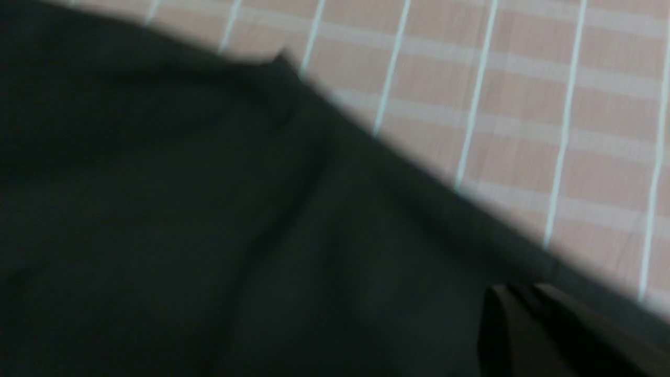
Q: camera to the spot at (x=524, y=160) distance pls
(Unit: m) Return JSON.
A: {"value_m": 0.249}
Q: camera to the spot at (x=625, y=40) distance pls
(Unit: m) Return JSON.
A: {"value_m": 0.259}
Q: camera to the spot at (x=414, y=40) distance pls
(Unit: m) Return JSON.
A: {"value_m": 0.267}
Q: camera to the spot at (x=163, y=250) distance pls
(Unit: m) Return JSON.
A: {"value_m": 0.238}
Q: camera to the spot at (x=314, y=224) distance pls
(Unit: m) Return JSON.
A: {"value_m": 0.239}
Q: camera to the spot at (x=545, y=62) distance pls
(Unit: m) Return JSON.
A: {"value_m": 0.260}
